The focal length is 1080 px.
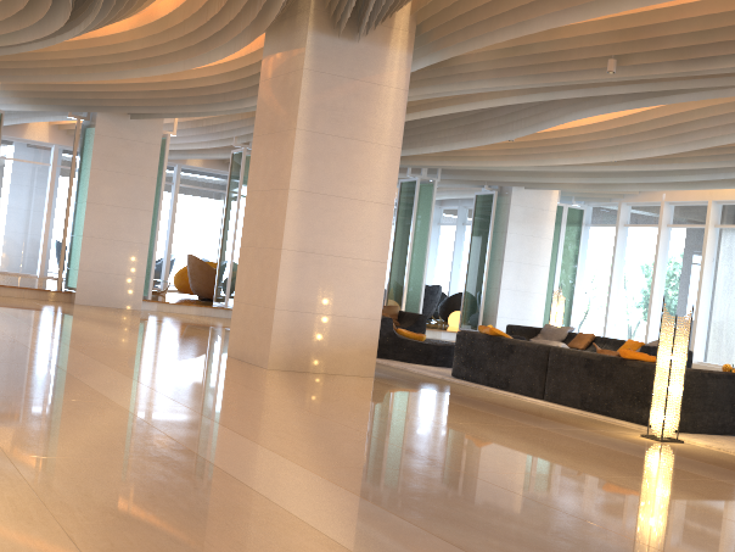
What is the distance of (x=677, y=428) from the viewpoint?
353 inches

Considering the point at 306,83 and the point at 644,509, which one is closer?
the point at 644,509

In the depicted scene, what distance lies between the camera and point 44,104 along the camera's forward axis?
19.9 meters

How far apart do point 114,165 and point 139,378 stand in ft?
38.4

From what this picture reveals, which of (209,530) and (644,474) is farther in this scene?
(644,474)

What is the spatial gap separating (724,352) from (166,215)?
1443cm

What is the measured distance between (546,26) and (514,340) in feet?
11.6

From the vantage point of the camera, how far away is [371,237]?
1159 cm

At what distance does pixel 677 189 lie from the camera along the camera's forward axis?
822 inches

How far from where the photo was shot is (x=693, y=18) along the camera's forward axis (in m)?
10.3

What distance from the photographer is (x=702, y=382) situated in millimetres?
9659

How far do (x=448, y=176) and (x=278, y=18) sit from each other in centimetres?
1231

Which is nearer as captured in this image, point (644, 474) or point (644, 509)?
point (644, 509)

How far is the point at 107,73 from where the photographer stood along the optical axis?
51.7 feet

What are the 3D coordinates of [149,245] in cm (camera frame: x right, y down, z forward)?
(-424, -59, 2091)

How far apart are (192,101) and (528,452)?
11885mm

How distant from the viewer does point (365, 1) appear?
10482mm

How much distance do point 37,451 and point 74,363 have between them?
4.32 metres

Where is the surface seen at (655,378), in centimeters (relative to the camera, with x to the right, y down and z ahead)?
(259, 92, 975)

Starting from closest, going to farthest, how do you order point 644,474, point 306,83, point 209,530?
point 209,530 < point 644,474 < point 306,83

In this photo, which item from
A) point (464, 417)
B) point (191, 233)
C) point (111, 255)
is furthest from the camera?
point (191, 233)

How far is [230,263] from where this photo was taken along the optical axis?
21296 mm

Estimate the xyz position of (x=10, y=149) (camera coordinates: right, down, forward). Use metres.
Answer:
(-8.76, -3.10, 26.38)
